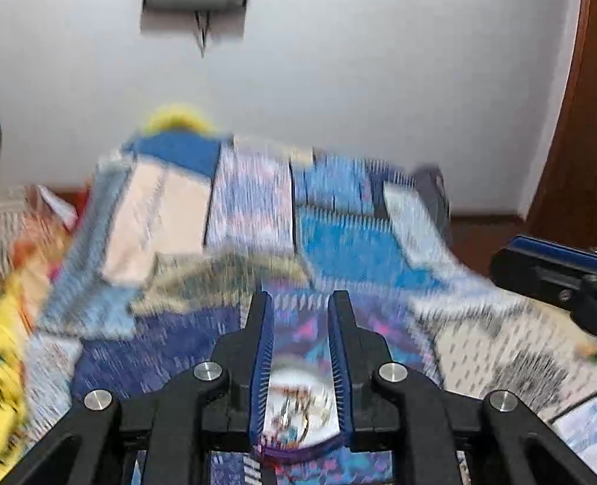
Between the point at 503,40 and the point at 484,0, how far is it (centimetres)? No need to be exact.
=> 25
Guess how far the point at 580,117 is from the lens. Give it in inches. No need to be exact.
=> 61
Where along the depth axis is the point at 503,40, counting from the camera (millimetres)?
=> 1474
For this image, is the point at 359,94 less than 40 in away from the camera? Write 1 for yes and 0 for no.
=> 0
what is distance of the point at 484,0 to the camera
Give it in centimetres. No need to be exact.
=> 134
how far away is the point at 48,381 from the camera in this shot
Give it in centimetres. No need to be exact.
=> 31
